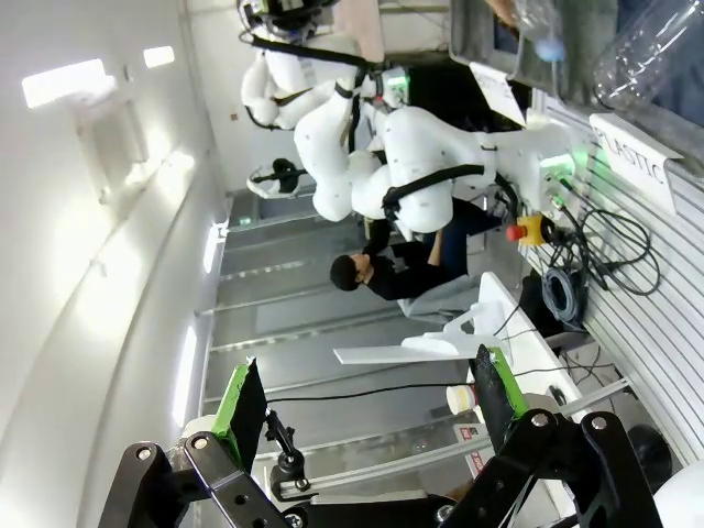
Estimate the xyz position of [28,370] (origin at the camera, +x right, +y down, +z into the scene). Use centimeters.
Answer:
(-137.5, 41.8, 126.4)

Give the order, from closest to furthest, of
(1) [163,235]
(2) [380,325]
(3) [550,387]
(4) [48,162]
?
(3) [550,387] → (4) [48,162] → (1) [163,235] → (2) [380,325]

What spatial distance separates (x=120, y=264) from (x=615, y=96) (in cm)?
258.5

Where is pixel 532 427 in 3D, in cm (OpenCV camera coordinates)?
(4.9, 4.2, 9.5)

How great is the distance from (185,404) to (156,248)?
3.934 ft

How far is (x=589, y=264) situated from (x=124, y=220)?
8.705 feet

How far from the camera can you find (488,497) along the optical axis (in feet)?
0.244

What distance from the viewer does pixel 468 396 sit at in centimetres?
109.4

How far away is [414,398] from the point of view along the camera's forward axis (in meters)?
2.810

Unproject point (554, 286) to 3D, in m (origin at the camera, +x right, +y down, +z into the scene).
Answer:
(0.478, 0.035, 0.868)

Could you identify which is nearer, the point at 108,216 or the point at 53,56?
the point at 53,56

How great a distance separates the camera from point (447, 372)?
3010 millimetres

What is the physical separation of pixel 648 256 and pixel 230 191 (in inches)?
221.74

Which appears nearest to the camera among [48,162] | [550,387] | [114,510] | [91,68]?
[114,510]

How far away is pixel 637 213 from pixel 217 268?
4.038 metres

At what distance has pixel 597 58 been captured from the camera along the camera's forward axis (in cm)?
41.3

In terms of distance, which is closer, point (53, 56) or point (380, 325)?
point (53, 56)

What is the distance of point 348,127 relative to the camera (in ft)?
2.872

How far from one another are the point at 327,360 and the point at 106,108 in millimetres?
2557

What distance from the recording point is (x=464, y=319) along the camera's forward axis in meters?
1.171

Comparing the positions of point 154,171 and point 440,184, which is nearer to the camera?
point 440,184

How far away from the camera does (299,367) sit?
10.169ft

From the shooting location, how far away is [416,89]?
162.3 centimetres
